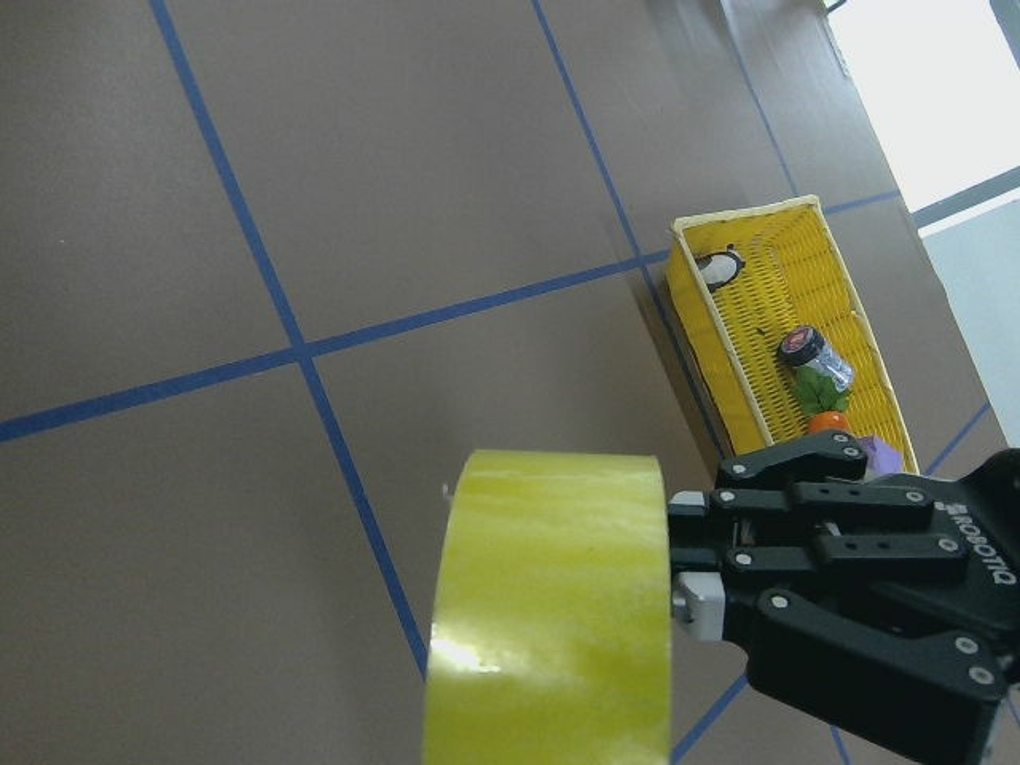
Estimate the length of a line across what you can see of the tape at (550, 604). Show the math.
Actual size ≈ 5.5 cm
Opposite edges: (434, 608), (670, 608)
Size in the image = 670 - 434 = 236 px
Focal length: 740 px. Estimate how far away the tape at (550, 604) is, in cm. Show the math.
Distance from the camera = focal length · actual size / size in the image = 740 · 5.5 / 236 = 17.2 cm
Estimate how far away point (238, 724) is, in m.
0.403
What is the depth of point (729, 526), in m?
0.254
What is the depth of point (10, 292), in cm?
39.1
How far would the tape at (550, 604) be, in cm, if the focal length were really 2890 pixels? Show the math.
Distance from the camera = focal length · actual size / size in the image = 2890 · 5.5 / 236 = 67.4 cm
